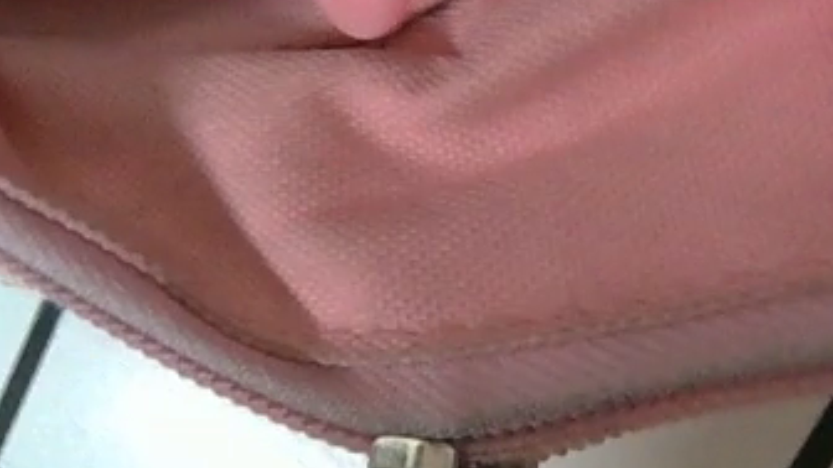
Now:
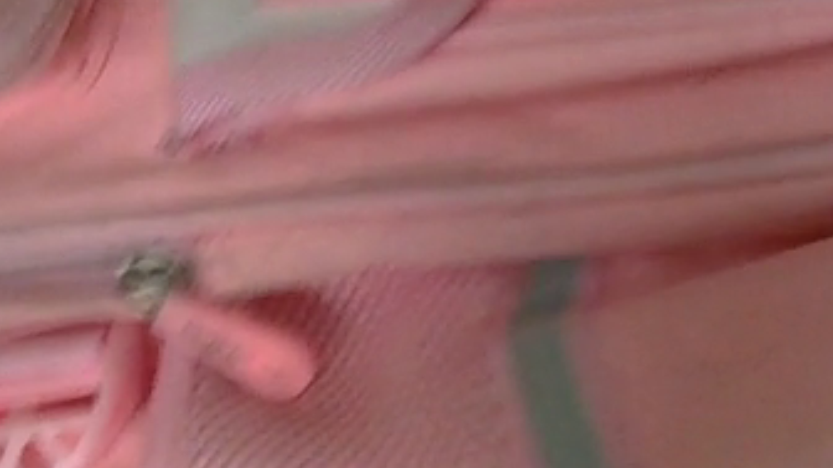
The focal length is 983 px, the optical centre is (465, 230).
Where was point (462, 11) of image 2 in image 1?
out of view
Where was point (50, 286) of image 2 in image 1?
out of view
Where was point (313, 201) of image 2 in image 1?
out of view
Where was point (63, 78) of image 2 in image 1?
out of view
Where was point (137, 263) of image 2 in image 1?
out of view
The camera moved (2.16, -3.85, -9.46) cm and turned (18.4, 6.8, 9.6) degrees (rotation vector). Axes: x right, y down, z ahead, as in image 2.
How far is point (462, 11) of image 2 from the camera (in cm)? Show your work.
Match in image 1: out of view, so can't triangulate
Depth ≈ 17.1 cm
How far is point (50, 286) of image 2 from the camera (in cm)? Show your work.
Match in image 1: out of view, so can't triangulate
Depth ≈ 18.7 cm
